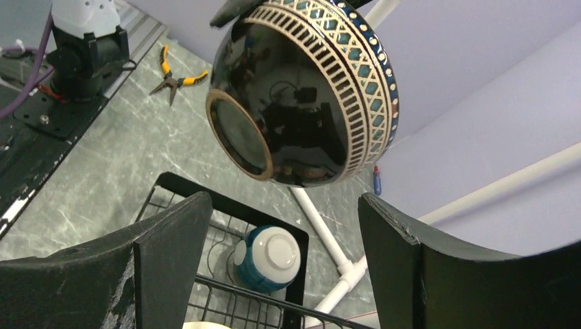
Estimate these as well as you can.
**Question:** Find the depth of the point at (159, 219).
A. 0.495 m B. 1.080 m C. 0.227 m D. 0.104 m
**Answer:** D. 0.104 m

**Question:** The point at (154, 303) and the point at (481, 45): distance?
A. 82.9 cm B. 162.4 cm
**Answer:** A. 82.9 cm

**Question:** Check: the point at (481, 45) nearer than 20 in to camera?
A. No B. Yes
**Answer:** A. No

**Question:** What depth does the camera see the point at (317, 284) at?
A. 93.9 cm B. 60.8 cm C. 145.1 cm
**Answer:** B. 60.8 cm

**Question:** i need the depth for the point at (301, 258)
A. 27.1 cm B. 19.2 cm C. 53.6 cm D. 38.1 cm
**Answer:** C. 53.6 cm

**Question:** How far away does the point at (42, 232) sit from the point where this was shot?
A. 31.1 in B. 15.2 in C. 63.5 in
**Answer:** B. 15.2 in

